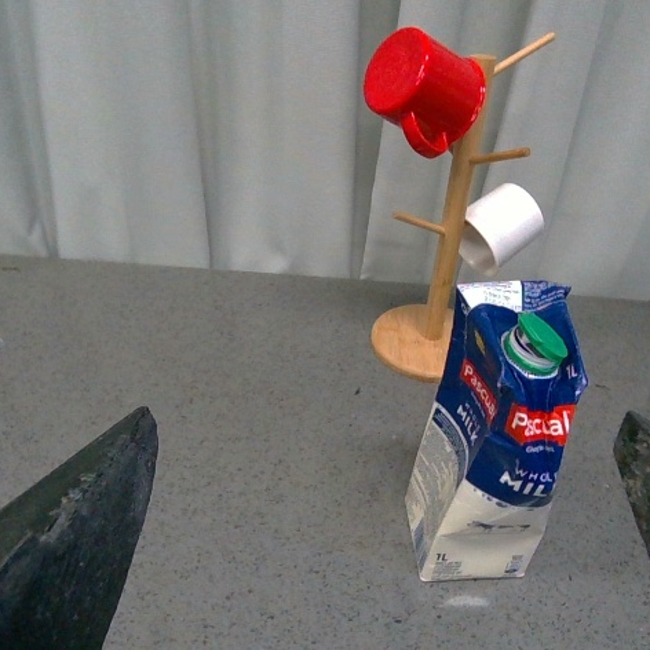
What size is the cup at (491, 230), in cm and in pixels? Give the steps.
True size ~ 8.6 cm
Opposite edges: (463, 257), (530, 196)
Apparent size = sqrt((530 - 463)**2 + (257 - 196)**2) = 91 px
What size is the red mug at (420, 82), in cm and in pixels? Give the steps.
True size ~ 9.2 cm
Opposite edges: (380, 44), (469, 127)
Apparent size = sqrt((469 - 380)**2 + (127 - 44)**2) = 122 px
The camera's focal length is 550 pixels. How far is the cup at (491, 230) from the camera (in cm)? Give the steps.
Depth = focal length * true size / apparent size = 550 * 8.6 / 91 = 52.0 cm
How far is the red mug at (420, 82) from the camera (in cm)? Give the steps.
Depth = focal length * true size / apparent size = 550 * 9.2 / 122 = 41.5 cm
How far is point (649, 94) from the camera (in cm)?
57.7
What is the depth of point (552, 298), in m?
0.299
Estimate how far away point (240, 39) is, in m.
0.576
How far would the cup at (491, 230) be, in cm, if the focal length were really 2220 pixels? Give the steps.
Depth = focal length * true size / apparent size = 2220 * 8.6 / 91 = 209.8 cm
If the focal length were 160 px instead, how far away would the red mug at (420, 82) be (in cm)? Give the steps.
Depth = focal length * true size / apparent size = 160 * 9.2 / 122 = 12.1 cm
